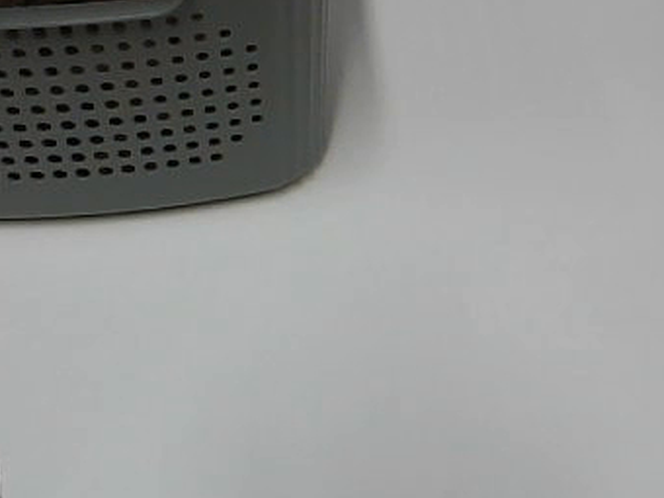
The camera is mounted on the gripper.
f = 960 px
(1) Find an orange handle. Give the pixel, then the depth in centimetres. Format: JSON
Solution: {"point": null, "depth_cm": null}
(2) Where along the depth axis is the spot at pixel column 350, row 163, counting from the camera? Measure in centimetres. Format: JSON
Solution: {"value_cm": 49.7}
